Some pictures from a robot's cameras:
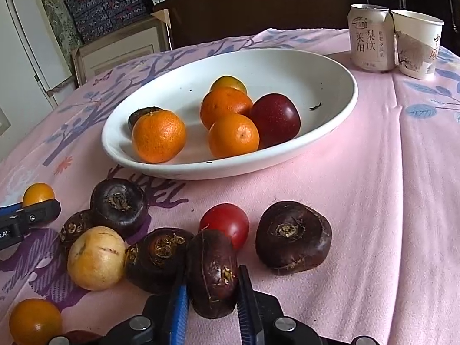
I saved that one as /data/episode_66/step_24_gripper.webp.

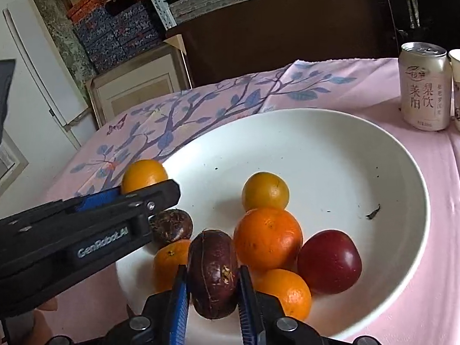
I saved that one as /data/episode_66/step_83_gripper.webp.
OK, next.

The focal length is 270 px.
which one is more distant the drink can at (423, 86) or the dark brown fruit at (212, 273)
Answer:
the drink can
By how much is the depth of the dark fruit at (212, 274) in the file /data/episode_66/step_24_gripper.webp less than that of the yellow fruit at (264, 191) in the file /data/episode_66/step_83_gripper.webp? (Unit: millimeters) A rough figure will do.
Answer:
88 millimetres
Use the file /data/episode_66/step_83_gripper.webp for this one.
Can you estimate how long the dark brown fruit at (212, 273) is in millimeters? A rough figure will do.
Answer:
41 millimetres
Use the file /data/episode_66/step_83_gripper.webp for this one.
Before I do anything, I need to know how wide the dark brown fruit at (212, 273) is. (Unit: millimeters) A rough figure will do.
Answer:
20 millimetres
